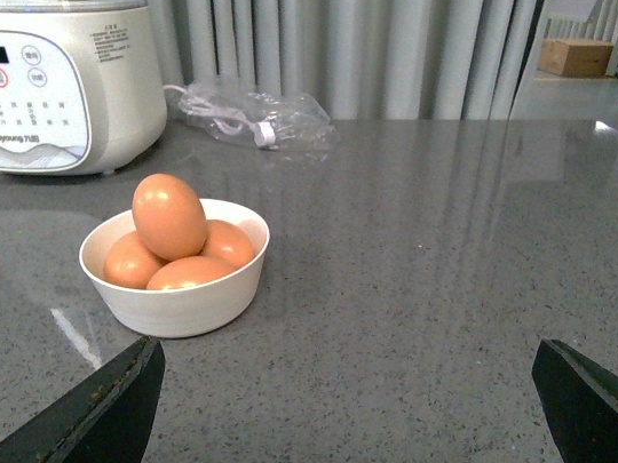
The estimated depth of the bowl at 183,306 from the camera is 250 millimeters.
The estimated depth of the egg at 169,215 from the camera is 268 millimeters.
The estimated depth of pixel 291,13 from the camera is 653 millimeters.
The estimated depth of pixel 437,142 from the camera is 634 millimeters.
